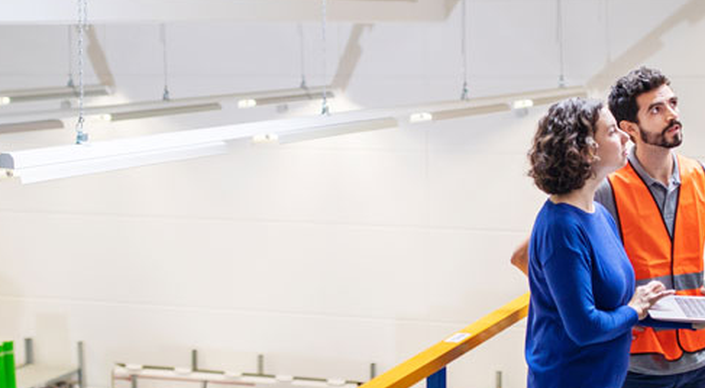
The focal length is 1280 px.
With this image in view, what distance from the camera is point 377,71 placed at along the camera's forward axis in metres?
9.54

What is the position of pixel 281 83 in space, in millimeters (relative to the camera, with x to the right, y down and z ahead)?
(-536, -843, 9817)

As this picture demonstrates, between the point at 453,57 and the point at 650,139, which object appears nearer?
the point at 650,139

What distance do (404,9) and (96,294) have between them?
3.61 metres

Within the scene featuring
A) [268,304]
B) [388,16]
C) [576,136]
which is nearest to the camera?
[576,136]

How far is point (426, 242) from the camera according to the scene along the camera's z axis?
944 cm

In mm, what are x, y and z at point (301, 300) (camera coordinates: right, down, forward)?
(-384, 815, 9860)

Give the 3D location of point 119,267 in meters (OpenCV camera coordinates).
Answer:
(-1.84, 0.58, 10.34)

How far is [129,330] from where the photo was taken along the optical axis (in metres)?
10.3

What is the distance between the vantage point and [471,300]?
935 centimetres

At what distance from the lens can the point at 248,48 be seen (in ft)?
32.3

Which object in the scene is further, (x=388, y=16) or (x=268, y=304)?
(x=268, y=304)

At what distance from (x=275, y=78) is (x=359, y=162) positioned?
0.94 metres

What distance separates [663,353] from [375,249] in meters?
6.05

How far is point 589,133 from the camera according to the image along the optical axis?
3.33m

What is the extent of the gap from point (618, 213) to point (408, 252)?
5.83 m

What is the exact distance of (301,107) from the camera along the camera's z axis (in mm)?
9892

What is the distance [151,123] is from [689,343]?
278 inches

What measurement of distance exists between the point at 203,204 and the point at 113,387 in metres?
1.59

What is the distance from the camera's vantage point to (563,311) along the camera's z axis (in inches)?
126

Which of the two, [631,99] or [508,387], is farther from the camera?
[508,387]

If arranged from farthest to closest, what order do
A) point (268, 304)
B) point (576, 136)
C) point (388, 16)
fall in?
point (268, 304), point (388, 16), point (576, 136)

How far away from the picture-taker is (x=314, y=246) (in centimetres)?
980
